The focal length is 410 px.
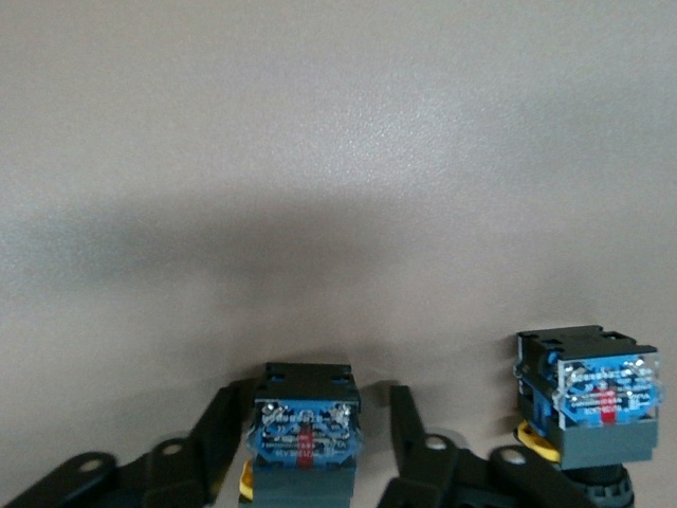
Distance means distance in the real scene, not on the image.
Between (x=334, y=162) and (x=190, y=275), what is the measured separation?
64 mm

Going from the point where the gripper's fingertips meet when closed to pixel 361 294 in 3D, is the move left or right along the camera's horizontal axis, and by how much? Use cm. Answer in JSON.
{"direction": "right", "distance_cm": 1.8}

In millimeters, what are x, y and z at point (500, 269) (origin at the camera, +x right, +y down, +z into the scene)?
(59, 5, 150)

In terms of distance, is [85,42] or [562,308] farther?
[562,308]

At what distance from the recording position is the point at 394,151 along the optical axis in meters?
0.141

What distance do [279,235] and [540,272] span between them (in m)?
0.096

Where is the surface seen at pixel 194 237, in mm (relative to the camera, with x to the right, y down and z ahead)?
(-51, -6, 142)

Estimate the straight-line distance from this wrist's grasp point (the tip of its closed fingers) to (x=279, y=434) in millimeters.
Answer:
41

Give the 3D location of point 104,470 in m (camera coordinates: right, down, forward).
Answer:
(-0.060, 0.054, 0.102)

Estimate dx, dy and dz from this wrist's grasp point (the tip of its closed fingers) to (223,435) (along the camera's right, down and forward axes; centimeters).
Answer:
(-2.8, 0.0, -2.8)

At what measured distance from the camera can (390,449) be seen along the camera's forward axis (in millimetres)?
158

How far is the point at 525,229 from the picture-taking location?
0.148 metres

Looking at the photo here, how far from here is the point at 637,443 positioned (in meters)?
0.131

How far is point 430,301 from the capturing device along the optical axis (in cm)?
15.0

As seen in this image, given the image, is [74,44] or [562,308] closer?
[74,44]

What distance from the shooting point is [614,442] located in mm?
131

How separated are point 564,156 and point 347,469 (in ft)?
0.423

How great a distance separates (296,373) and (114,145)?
0.099 meters

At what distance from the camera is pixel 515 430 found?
0.152m

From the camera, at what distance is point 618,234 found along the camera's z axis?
0.150 metres

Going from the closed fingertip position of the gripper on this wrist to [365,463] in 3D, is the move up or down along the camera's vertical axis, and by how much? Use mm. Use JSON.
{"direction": "down", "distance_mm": 21}

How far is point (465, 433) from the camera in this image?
0.158 meters

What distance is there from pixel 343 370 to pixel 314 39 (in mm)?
114
